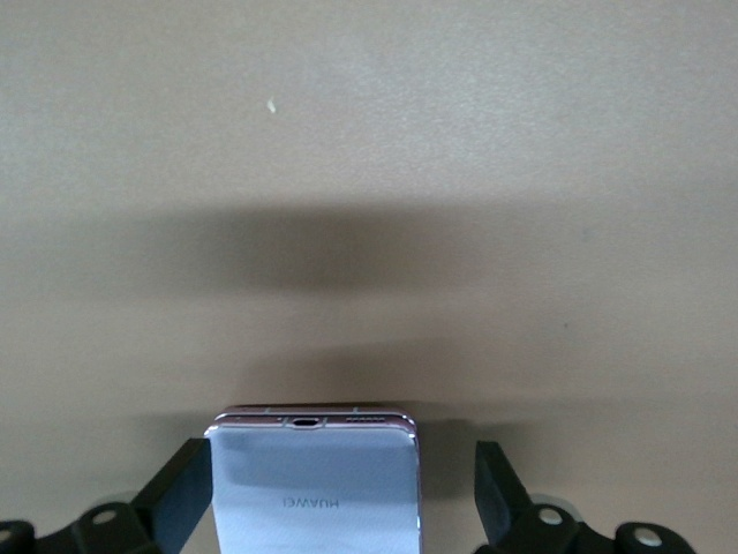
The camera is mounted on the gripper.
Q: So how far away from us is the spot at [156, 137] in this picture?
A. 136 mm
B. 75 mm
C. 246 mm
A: A
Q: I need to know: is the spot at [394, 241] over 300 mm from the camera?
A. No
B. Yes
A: A
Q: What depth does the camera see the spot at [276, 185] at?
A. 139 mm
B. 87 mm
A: A
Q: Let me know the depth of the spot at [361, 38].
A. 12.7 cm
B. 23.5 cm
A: A
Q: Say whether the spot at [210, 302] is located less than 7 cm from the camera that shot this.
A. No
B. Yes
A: A
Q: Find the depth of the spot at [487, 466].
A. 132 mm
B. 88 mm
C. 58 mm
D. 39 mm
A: A
